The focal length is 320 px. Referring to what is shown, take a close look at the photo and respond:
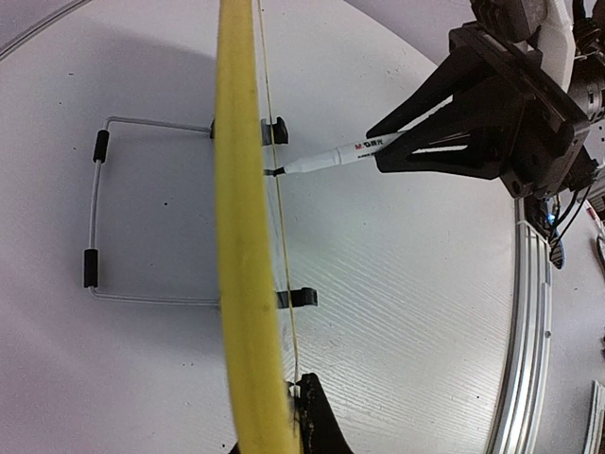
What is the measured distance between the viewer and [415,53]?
1.706ft

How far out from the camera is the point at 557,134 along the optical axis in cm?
11.7

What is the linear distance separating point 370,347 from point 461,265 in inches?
6.62

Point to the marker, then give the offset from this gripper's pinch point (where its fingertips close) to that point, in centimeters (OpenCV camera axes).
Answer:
[336,156], offset (2.1, -8.4, 6.6)

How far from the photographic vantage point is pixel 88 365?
17.7cm

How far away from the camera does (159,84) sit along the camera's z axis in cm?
28.4

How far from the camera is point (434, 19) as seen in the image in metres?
0.49

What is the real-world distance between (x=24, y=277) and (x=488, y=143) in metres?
0.32

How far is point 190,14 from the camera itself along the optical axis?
342 millimetres

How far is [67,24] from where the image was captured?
0.27m

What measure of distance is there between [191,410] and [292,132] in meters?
0.27

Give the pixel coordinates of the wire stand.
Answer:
(94, 218)

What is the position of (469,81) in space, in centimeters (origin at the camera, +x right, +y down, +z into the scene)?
(9.3, -7.4, 14.3)

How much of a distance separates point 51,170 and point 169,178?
0.350ft

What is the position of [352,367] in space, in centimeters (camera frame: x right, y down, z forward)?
(4.9, 12.3, 25.0)

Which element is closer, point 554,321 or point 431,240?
point 431,240

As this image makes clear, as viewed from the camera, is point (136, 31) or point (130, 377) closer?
point (130, 377)

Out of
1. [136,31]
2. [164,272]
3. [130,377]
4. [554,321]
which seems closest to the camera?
[130,377]

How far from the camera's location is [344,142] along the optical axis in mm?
346
